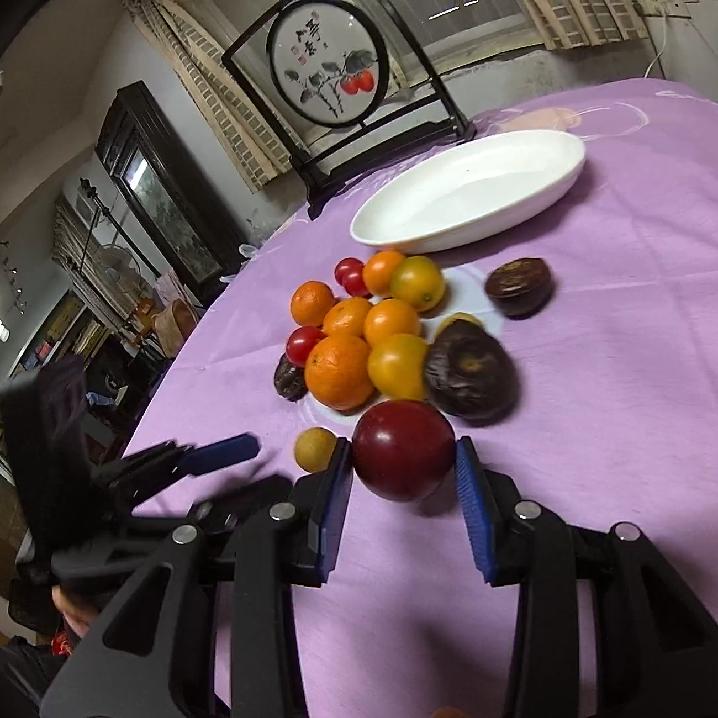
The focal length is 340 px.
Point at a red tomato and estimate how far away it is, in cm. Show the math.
Pixel: (305, 337)
Opposite edges: (289, 360), (314, 327)
Span in the image = √((314 - 289)² + (360 - 327)²) = 41 px
Actual span ≈ 2.8 cm
Depth = focal length · actual span / span in the image = 340 · 2.8 / 41 = 23.2 cm
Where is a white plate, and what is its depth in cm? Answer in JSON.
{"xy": [486, 185], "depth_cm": 32.4}
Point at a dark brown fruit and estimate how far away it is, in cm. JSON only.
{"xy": [519, 288], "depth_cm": 17.1}
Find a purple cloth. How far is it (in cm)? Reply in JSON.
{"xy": [685, 370], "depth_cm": 10.8}
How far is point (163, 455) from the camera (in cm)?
17.9
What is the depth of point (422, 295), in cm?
21.4
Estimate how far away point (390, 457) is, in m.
0.110
